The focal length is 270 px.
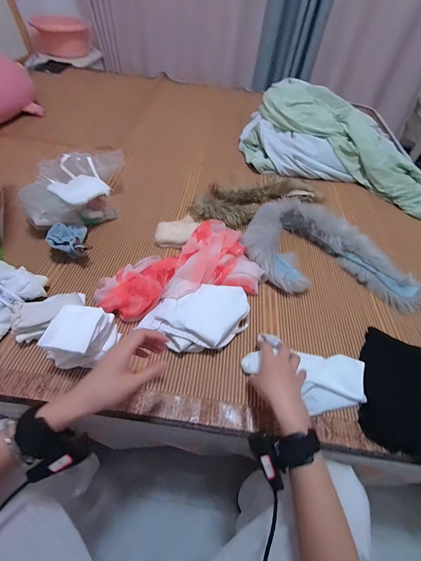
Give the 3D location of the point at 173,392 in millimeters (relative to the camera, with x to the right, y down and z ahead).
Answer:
(-67, 201, 487)

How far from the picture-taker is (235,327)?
577 mm

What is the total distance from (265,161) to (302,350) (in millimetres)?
735

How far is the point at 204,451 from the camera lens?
2.196 ft

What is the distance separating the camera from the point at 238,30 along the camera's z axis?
5.542 ft

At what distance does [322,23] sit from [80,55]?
1.492 metres

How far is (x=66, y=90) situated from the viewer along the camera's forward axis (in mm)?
1370

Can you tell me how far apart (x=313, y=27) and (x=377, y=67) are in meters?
0.497

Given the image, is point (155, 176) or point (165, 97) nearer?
point (155, 176)

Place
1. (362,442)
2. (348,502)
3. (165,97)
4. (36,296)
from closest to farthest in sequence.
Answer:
(348,502), (362,442), (36,296), (165,97)

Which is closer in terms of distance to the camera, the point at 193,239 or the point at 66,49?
the point at 193,239

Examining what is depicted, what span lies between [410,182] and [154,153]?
92.8cm

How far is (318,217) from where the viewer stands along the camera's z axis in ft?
2.505

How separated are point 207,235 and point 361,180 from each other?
69.0 cm

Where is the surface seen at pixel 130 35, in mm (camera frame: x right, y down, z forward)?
(-509, -1555, 1724)

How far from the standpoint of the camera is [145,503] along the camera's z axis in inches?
30.92

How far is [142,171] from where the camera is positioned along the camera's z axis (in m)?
0.967

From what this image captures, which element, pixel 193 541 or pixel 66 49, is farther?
pixel 66 49

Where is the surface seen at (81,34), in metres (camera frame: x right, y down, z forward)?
(-0.779, -1.483, 1.635)

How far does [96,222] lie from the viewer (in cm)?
77.0

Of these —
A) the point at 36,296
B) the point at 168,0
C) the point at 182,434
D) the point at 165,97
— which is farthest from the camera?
the point at 168,0

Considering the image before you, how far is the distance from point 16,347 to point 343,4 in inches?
93.82

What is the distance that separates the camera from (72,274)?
2.173 feet
